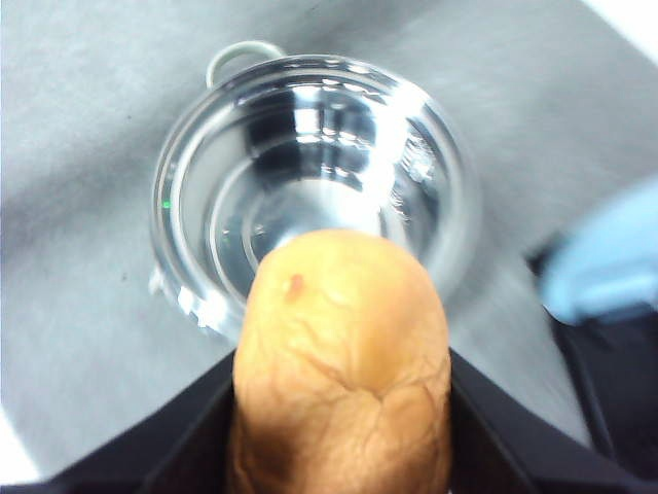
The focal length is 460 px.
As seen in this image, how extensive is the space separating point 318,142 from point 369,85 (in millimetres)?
82

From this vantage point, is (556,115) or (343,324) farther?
(556,115)

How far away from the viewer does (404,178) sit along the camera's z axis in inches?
16.20

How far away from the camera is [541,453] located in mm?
73

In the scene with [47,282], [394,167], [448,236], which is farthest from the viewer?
[47,282]

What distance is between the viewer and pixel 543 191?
499 millimetres

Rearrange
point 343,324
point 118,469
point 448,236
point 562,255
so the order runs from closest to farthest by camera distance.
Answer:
1. point 118,469
2. point 343,324
3. point 448,236
4. point 562,255

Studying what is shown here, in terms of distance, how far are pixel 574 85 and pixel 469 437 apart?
21.96 inches

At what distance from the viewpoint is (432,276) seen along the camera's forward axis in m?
0.336

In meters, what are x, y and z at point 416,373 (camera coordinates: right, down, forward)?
(0.015, 0.025, 0.091)

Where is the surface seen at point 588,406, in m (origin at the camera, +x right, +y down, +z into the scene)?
(0.228, 0.146, 0.426)

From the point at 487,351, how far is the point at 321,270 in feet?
1.292

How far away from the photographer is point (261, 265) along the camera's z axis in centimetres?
11.4

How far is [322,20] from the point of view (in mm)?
547

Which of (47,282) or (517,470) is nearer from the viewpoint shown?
(517,470)

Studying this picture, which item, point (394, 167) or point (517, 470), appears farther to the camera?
point (394, 167)

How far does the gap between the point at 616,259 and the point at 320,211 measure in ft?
0.892

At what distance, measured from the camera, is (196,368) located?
1.424ft

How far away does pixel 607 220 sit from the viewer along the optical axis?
35.5 cm

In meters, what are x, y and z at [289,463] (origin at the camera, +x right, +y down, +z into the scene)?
(-0.008, 0.038, 0.081)

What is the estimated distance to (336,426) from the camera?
82 mm

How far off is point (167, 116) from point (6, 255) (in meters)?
0.210

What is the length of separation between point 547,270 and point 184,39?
0.457 metres
